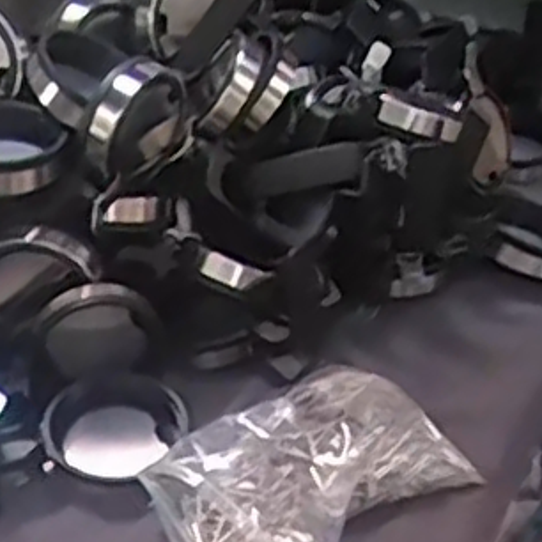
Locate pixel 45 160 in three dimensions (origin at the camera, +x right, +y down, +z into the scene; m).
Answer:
(-0.117, -0.057, 0.555)

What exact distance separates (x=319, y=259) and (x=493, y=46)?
1.004 ft

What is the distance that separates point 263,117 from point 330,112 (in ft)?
0.14

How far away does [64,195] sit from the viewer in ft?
1.81

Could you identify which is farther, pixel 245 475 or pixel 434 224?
pixel 434 224

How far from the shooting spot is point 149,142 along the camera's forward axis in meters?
0.58

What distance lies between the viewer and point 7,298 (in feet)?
1.83

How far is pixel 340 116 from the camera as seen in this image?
1.988ft

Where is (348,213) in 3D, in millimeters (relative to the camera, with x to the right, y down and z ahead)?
(42, -31, 595)

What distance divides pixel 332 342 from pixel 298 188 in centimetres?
8.9

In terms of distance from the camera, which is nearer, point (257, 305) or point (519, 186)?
point (257, 305)

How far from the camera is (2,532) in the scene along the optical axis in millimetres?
497

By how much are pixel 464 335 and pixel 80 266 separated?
220 mm

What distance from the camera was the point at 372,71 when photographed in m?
0.68

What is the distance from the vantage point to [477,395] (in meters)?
0.57

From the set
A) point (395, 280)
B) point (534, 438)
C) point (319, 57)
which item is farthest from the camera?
point (319, 57)

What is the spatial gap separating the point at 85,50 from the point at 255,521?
281mm

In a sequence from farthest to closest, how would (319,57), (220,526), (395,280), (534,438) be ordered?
(319,57) → (395,280) → (534,438) → (220,526)

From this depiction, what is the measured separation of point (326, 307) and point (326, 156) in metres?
0.08

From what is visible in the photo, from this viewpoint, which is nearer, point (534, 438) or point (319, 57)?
point (534, 438)

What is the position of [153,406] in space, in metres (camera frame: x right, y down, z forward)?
(-0.062, 0.071, 0.557)

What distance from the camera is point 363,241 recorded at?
0.61 m

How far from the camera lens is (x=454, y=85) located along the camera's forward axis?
68.3cm
